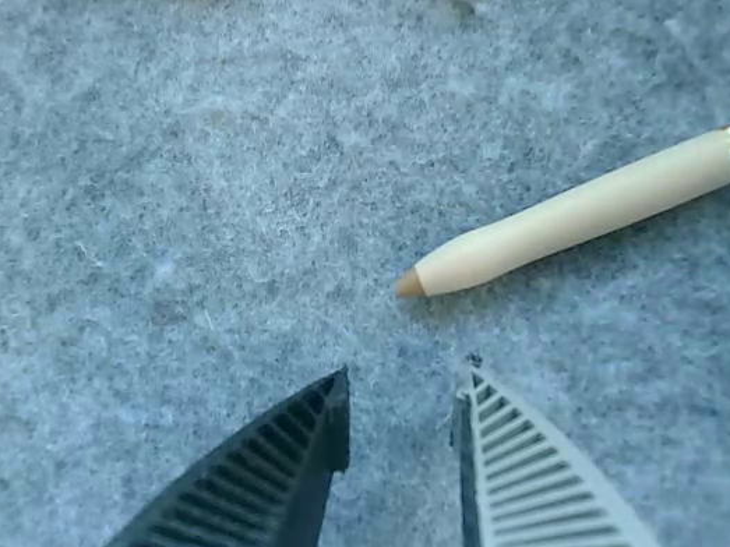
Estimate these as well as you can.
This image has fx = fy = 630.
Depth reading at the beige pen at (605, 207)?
About 14.6 centimetres
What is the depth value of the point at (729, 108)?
About 15.7 centimetres
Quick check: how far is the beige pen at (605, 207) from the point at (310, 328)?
About 7.9 centimetres
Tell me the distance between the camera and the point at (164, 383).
About 17.2 centimetres
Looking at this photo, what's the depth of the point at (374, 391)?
About 16.3 centimetres
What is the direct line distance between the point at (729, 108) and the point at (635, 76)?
About 2.4 centimetres
